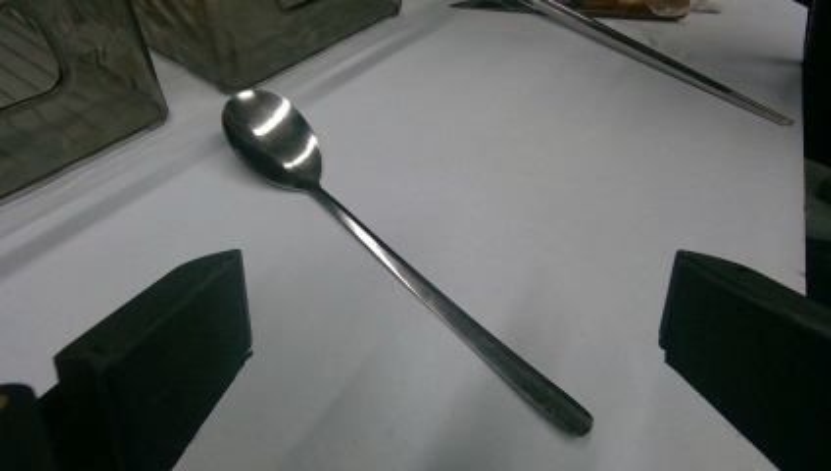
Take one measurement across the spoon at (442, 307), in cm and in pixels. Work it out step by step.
Physical span ~ 18.3 cm
Edge pixels: (232, 97), (569, 434)
Apparent span = sqrt((569 - 232)**2 + (434 - 97)**2) = 477 px
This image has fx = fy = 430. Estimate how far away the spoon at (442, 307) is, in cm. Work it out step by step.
Distance = focal length * physical span / apparent span = 430 * 18.3 / 477 = 16.5 cm
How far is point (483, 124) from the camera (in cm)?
22.9
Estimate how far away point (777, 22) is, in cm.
38.7
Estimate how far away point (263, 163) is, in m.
0.179
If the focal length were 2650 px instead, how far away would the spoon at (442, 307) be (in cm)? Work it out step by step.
Distance = focal length * physical span / apparent span = 2650 * 18.3 / 477 = 101.7 cm
